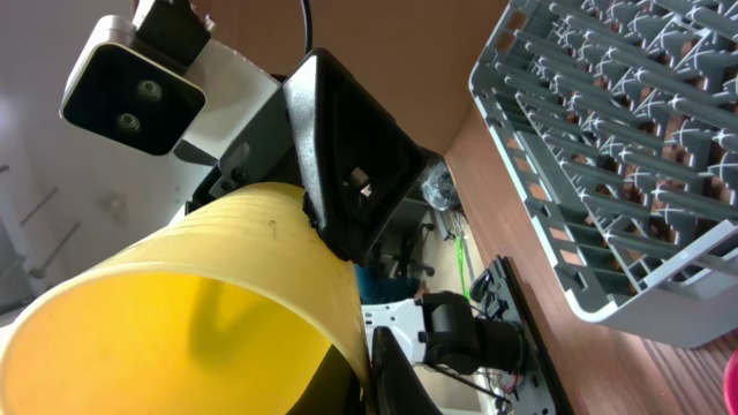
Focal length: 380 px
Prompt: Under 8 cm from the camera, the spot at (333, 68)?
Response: no

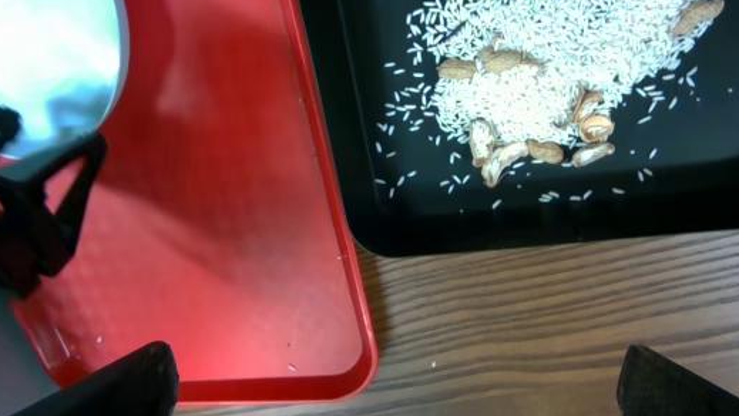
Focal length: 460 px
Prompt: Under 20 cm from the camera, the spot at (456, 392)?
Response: no

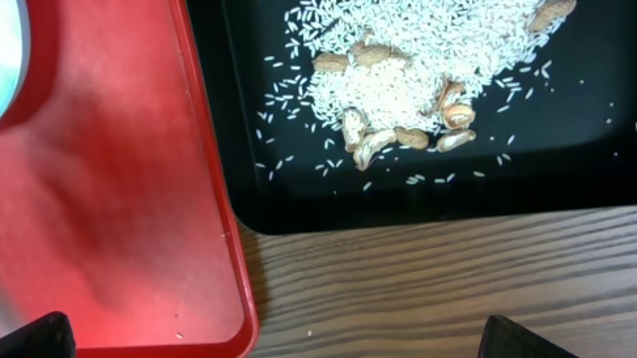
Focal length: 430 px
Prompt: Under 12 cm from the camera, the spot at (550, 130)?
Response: no

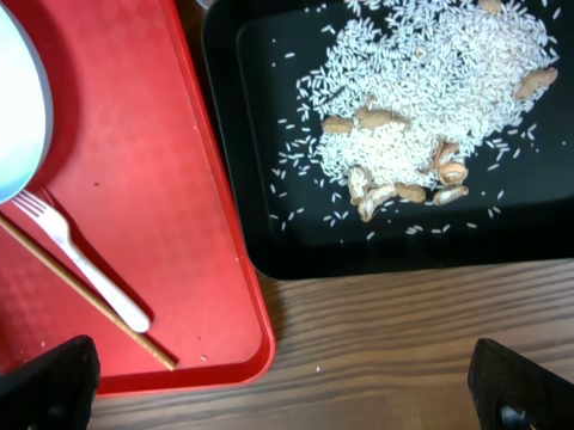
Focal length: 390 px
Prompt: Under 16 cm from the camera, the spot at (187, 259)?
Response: no

